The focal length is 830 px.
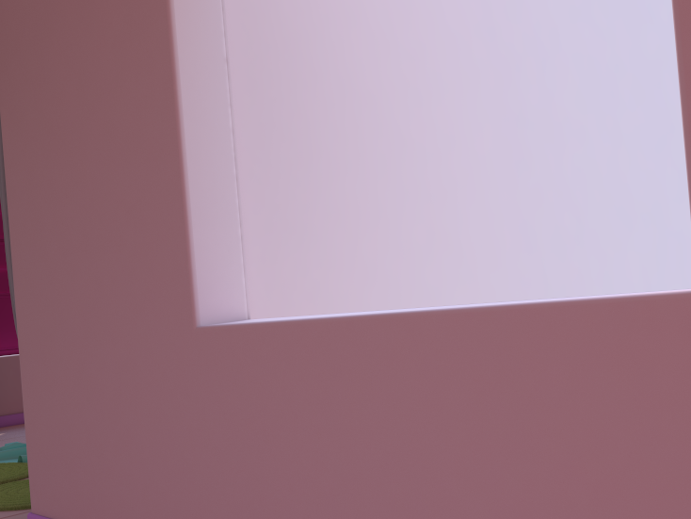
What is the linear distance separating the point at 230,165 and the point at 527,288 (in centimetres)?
208

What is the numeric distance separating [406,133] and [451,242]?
0.57 m

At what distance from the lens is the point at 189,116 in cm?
290

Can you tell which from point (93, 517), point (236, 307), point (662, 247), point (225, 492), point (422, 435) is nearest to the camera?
point (422, 435)

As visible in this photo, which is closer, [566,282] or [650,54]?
[566,282]

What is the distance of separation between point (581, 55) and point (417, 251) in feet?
6.73

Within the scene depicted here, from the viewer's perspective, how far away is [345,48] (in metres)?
3.62

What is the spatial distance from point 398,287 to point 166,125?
133 centimetres

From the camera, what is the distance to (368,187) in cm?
365

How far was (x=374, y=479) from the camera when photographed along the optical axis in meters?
2.27

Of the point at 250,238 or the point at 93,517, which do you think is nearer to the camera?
the point at 250,238

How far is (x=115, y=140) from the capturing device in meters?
3.15

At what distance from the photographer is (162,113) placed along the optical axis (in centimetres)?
293

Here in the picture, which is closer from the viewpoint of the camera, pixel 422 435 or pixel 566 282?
pixel 422 435

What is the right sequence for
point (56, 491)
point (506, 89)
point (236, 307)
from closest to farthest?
point (236, 307) → point (56, 491) → point (506, 89)

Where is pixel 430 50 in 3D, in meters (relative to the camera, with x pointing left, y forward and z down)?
(-0.40, 4.06, -0.99)

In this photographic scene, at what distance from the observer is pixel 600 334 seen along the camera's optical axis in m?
1.82

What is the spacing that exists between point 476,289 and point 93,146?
196 cm

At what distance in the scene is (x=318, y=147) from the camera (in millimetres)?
3450

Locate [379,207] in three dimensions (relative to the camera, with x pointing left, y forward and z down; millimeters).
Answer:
(-149, 3689, -226)

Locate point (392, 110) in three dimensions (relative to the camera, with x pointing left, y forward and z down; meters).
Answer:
(-0.21, 3.81, -0.67)

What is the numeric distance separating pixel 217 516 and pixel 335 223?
1300 mm

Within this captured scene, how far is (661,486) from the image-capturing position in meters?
1.73
